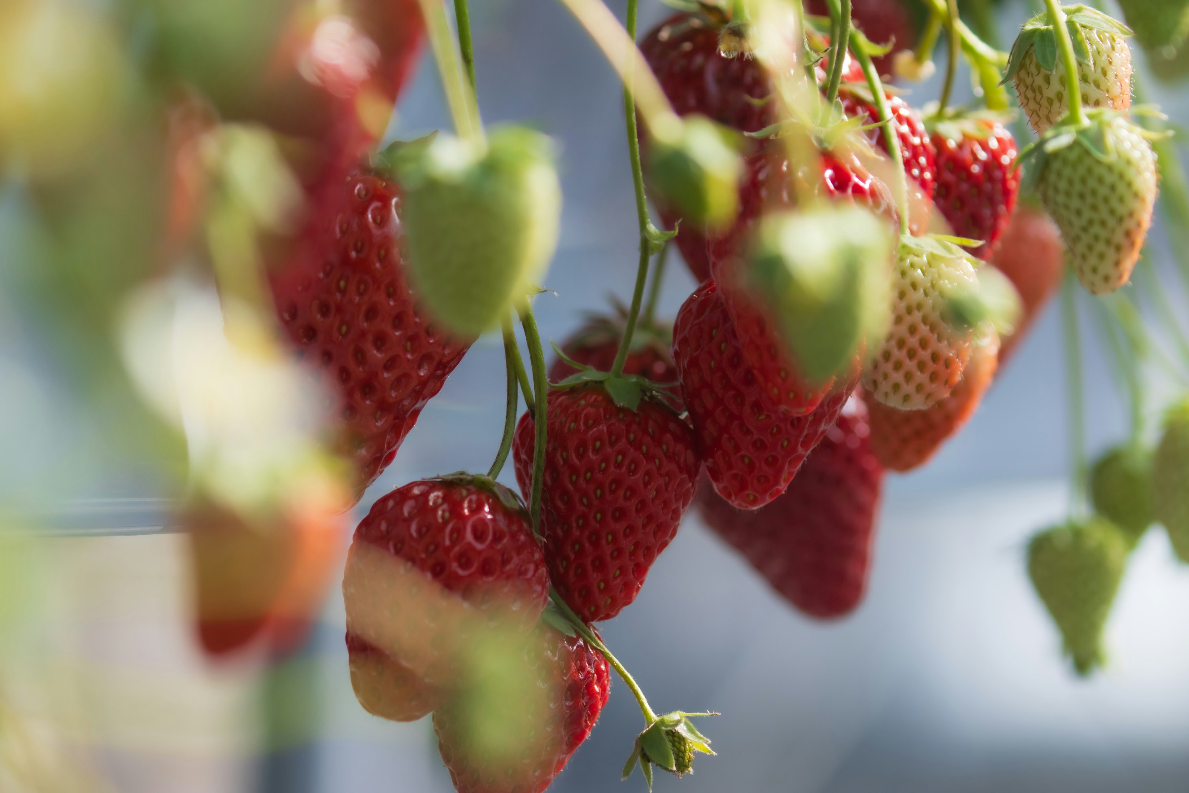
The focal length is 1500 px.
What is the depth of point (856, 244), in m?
0.169
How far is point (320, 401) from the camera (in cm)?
23.2
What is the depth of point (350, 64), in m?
0.206
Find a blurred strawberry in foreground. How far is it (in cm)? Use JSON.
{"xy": [364, 323], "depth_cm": 23.1}
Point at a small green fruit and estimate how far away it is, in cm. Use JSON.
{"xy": [478, 222], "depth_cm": 17.1}
